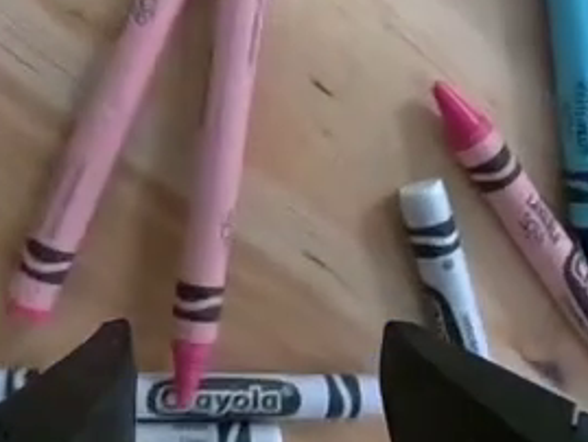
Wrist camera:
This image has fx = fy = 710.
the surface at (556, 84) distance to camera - 14.2cm
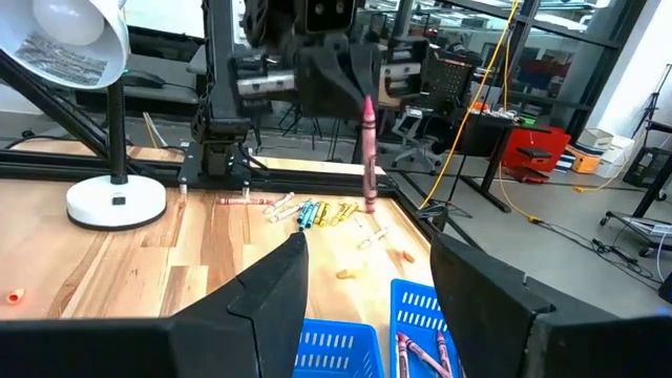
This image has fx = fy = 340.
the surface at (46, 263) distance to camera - 38.8cm
